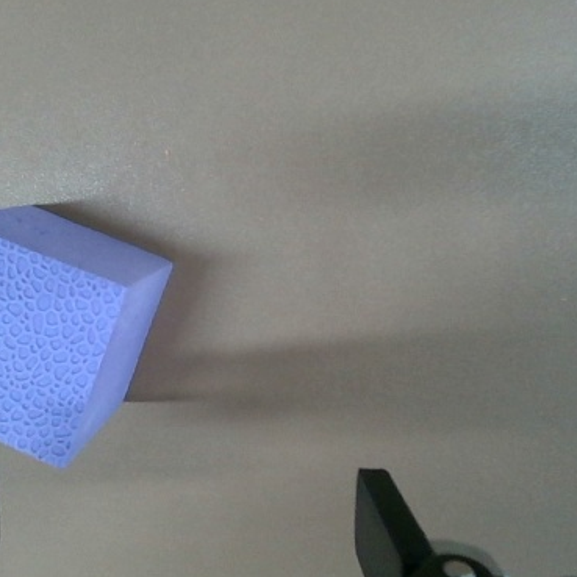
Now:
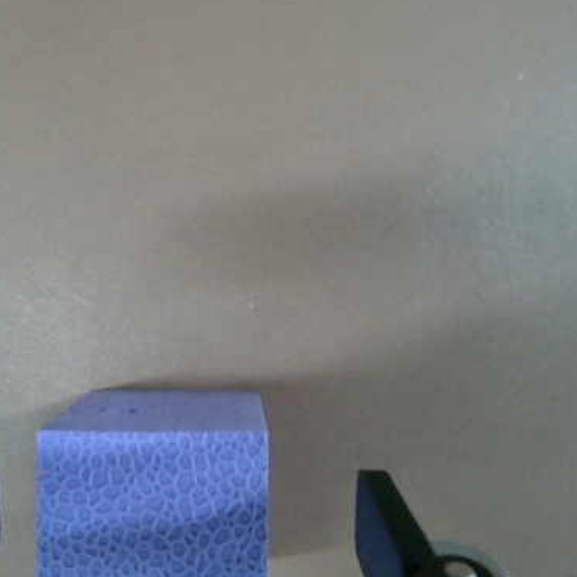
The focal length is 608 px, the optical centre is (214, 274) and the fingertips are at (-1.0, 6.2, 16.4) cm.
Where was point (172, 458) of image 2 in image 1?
[40, 279]
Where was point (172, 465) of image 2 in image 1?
[38, 284]
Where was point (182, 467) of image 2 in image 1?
[46, 289]
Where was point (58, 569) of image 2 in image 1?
out of view
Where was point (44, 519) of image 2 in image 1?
out of view
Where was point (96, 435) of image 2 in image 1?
out of view
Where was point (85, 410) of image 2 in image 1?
[5, 216]
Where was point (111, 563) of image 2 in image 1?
out of view
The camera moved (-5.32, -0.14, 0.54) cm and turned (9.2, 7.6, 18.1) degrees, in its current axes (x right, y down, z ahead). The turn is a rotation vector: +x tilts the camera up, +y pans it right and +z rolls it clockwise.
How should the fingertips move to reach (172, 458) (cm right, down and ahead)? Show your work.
In image 1: (40, 279)
Lens distortion: small
With the camera's turn undone = (40, 279) rotated by (-9.2, -7.6, -18.1) degrees = (-28, 450)
Disparity in x = -28 - 172 = -200 px
Pixels from centre = -28 - 214 = -242 px
Depth = (focal length * move right - pixels from centre * move ahead) / disparity = (608 * (-5.32) - (-242) * 0.54) / (-200) = (-3234.56 - (-130.68)) / (-200) = -3103.88 / (-200) = 15.5 cm
Right of the camera = (x - centre x) * depth / focal length = (172 - 214) * 15.5 / 608 = -1.1 cm
Down from the camera = (y - centre y) * depth / focal length = (458 - 274) * 15.5 / 608 = 4.7 cm
Offset = (right, down, depth) - fingertips = (-1.1, 4.7, 15.5) - (-1.0, 6.2, 16.4) = (-0.1, -1.5, -0.9) cm
Is that point where the fingertips would close? maybe
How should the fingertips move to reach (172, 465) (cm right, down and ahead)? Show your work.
In image 1: (38, 284)
Lens distortion: small
With the camera's turn undone = (38, 284) rotated by (-9.2, -7.6, -18.1) degrees = (-29, 456)
Disparity in x = -29 - 172 = -201 px
Pixels from centre = -29 - 214 = -243 px
Depth = (focal length * move right - pixels from centre * move ahead) / disparity = (608 * (-5.32) - (-243) * 0.54) / (-201) = (-3234.56 - (-131.22)) / (-201) = -3103.34 / (-201) = 15.4 cm
Right of the camera = (x - centre x) * depth / focal length = (172 - 214) * 15.4 / 608 = -1.1 cm
Down from the camera = (y - centre y) * depth / focal length = (465 - 274) * 15.4 / 608 = 4.8 cm
Offset = (right, down, depth) - fingertips = (-1.1, 4.8, 15.4) - (-1.0, 6.2, 16.4) = (-0.1, -1.4, -1.0) cm
Is that point where the fingertips would close? maybe
